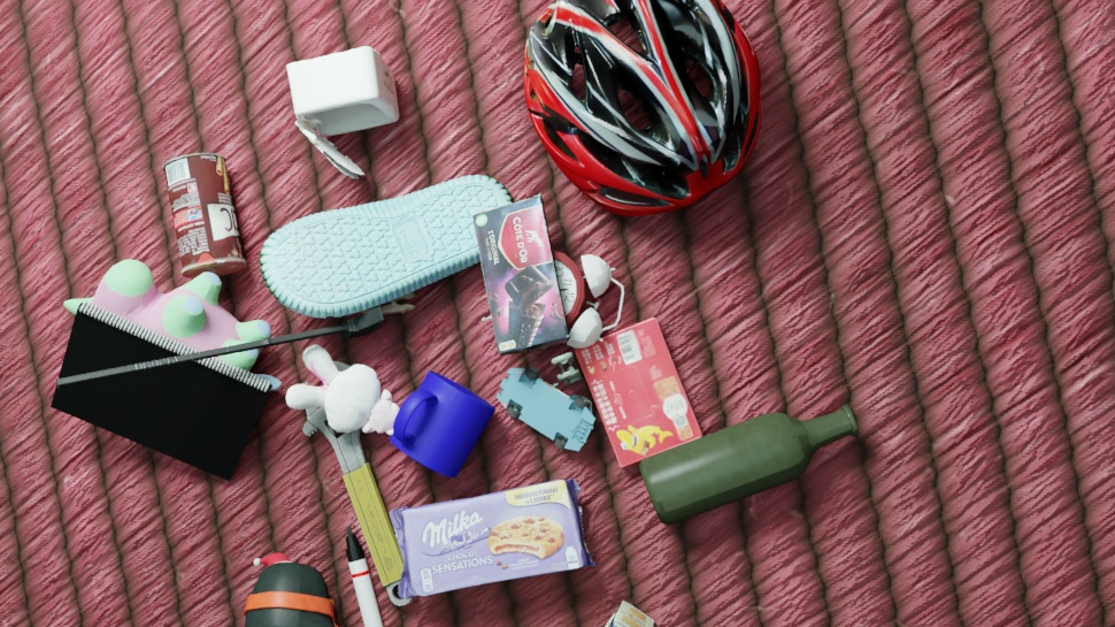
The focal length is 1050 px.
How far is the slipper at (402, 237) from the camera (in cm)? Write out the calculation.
Edge pixels: (259, 264), (513, 200)
Physical span across the line of sight: about 27.5 cm
Span in the image = sqrt((513 - 259)^2 + (264 - 200)^2) = 262 px
Distance = focal length * physical span / span in the image = 1050 * 27.5 / 262 = 110.2 cm
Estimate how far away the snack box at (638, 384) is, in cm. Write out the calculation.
Edge pixels: (613, 332), (660, 452)
Physical span across the line of sight: about 13.3 cm
Span in the image = sqrt((660 - 613)^2 + (452 - 332)^2) = 129 px
Distance = focal length * physical span / span in the image = 1050 * 13.3 / 129 = 108.3 cm
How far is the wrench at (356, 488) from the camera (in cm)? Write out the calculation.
Edge pixels: (322, 348), (393, 604)
Physical span across the line of sight: about 28.7 cm
Span in the image = sqrt((393 - 322)^2 + (604 - 348)^2) = 266 px
Distance = focal length * physical span / span in the image = 1050 * 28.7 / 266 = 113.3 cm
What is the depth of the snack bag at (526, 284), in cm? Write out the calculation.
Edge pixels: (506, 206), (533, 347)
Physical span across the line of sight: about 14.4 cm
Span in the image = sqrt((533 - 506)^2 + (347 - 206)^2) = 144 px
Distance = focal length * physical span / span in the image = 1050 * 14.4 / 144 = 105.0 cm
